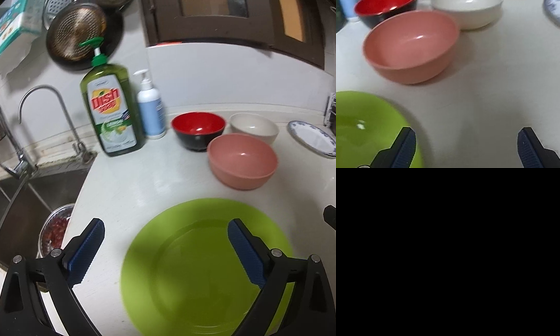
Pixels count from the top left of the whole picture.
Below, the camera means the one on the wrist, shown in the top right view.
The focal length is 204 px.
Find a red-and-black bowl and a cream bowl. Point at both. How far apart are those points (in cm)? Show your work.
Red-and-black bowl: pixel (386, 2), depth ≈ 35.7 cm
Cream bowl: pixel (466, 4), depth ≈ 37.6 cm
Gap in the image plane ≈ 15.7 cm
Depth gap = 37.6 − 35.7 = 1.9 cm
Distance = √(gap in the image plane² + depth gap²) = √(15.7² + 1.9²) = 15.8 cm
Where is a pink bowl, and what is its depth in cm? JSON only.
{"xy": [410, 50], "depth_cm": 28.4}
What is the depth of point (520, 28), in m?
0.342
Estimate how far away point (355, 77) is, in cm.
27.0
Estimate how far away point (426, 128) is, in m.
0.211
